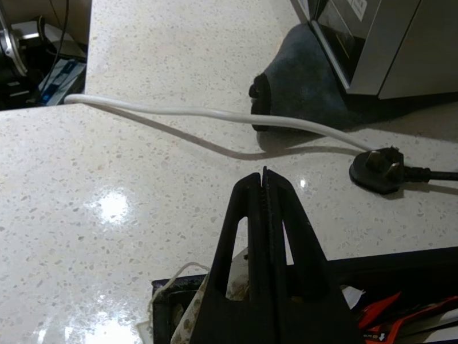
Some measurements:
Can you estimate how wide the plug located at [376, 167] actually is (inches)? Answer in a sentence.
It measures about 1.6 inches.
